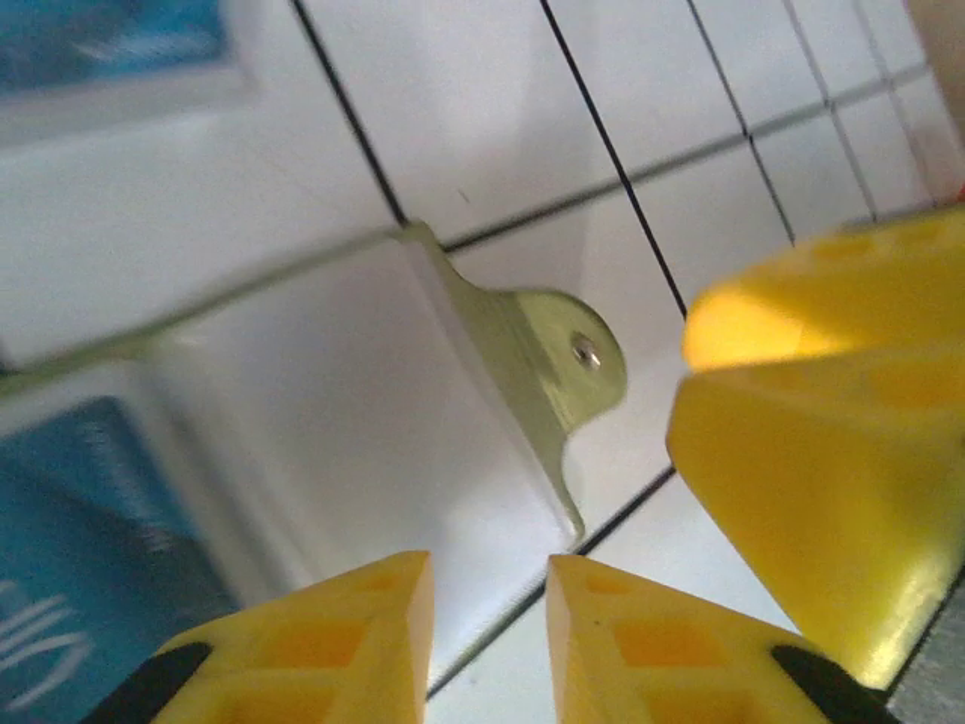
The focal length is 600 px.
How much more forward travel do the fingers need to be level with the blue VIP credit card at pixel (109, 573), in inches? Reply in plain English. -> About 0.4 inches, forward only.
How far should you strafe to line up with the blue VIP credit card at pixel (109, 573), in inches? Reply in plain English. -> Looks like 2.7 inches to the left.
